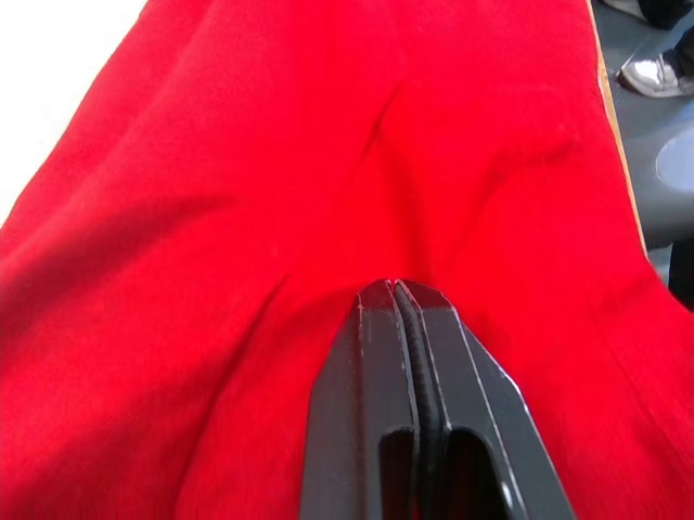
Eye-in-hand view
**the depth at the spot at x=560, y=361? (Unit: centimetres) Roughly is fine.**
9 cm

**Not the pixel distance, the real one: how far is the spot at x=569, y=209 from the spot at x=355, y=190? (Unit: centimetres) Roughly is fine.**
5 cm

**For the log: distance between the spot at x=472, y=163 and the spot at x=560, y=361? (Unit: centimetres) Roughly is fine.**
5 cm

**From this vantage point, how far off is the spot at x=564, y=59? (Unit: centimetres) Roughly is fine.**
12 cm

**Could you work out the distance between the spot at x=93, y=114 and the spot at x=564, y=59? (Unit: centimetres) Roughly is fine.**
13 cm

